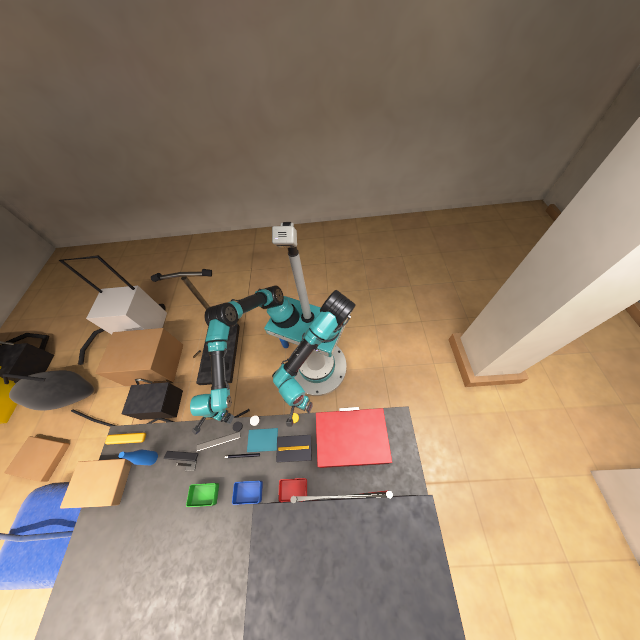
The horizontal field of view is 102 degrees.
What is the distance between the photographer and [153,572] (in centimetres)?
113.9

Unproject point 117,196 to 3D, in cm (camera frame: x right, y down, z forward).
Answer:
(-239.9, -146.3, 306.8)

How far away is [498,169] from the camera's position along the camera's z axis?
3.00 metres

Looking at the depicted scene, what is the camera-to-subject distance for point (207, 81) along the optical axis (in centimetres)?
223.6

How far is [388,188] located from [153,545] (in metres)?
3.64

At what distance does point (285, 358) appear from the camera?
8.132 feet

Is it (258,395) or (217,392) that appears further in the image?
(258,395)

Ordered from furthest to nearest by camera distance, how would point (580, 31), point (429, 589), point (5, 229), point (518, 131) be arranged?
point (5, 229)
point (518, 131)
point (580, 31)
point (429, 589)

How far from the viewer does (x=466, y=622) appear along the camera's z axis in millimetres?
1506

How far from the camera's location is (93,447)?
2.19 meters

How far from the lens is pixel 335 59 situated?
2.16 m

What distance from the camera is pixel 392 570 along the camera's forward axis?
891mm

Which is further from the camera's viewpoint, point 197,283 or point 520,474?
point 197,283

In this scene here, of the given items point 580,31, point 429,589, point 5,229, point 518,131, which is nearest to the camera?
point 429,589

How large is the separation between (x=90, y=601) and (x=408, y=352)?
239.9 cm

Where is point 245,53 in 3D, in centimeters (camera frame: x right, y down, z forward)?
(-60.5, -216.3, 210.2)

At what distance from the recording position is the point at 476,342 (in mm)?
2058

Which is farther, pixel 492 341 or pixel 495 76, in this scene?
pixel 495 76

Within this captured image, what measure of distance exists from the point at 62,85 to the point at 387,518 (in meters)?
3.89

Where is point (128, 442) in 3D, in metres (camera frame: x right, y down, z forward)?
(-1.046, 0.669, 1.415)

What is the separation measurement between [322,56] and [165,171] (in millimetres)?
1941

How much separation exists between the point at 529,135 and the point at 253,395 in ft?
12.60

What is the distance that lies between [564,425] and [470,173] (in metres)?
2.73
